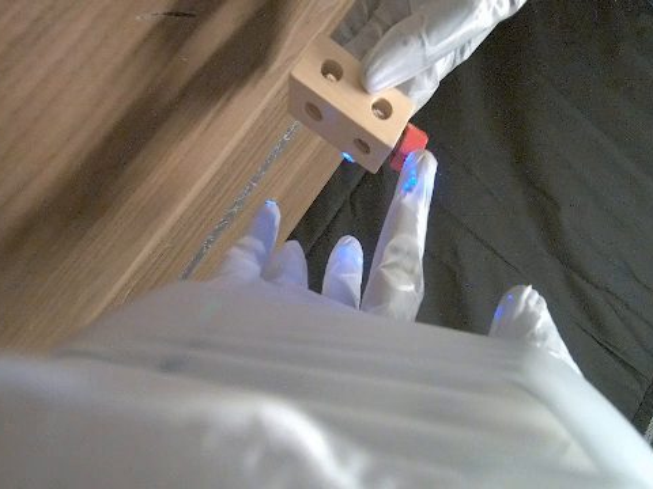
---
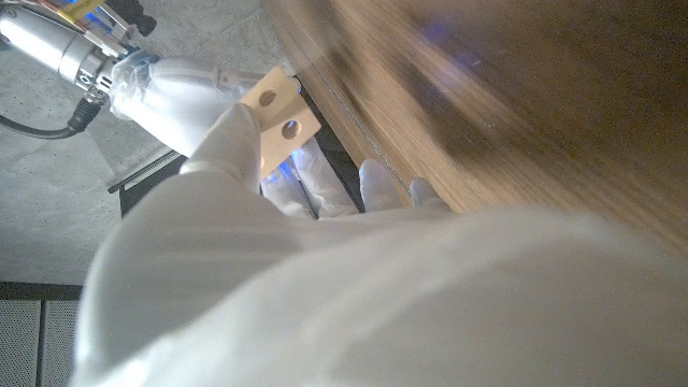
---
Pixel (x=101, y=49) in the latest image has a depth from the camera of 20.2 centimeters.
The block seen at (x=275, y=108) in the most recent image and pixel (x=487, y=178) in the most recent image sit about 15.5 centimeters from each other.
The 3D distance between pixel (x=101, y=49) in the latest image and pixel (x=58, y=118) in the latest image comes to 85.5 centimeters.
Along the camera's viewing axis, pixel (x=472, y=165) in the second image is 18.5 centimeters out.
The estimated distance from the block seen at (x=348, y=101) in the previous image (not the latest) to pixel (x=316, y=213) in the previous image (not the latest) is 49.4 centimeters.
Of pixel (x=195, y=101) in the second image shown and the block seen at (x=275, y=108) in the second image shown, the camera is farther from pixel (x=195, y=101) in the second image shown.
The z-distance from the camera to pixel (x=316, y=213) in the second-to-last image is 63.7 centimeters.
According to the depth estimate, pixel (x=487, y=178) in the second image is 17.7 centimeters from the camera.
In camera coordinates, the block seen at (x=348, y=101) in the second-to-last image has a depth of 14.4 centimeters.
